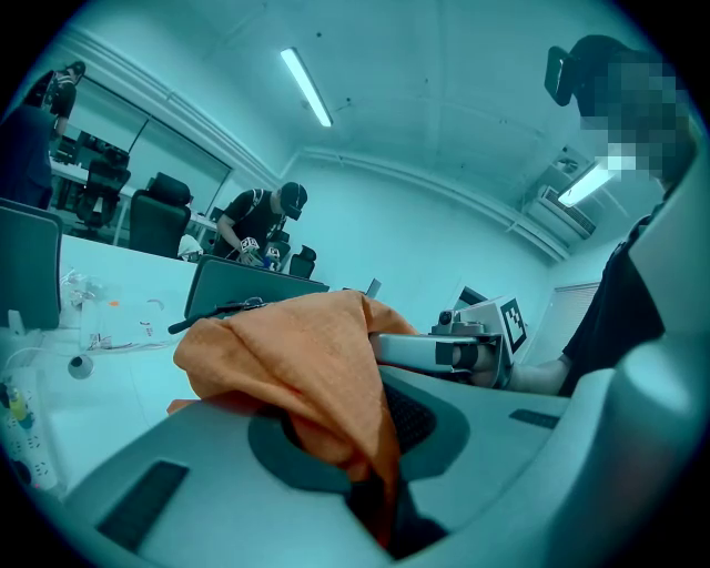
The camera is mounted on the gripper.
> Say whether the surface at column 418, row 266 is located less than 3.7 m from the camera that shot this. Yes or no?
Yes
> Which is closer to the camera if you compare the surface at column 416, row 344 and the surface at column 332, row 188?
The surface at column 416, row 344
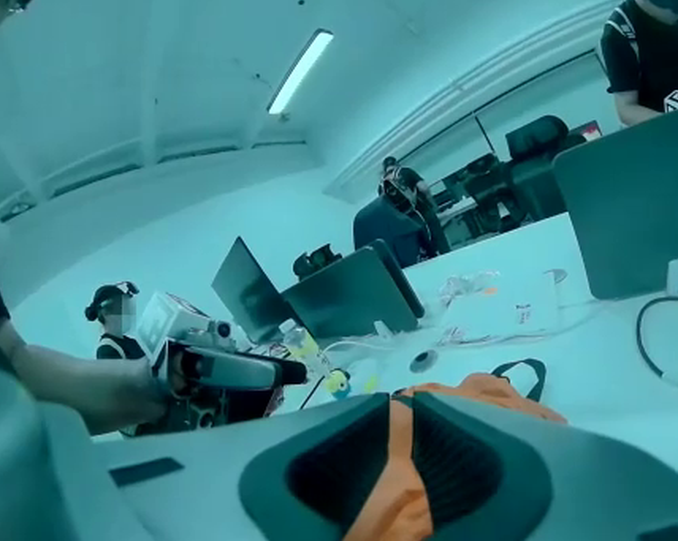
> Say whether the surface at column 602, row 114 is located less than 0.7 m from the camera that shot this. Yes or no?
No
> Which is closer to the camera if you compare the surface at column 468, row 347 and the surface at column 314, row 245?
The surface at column 468, row 347
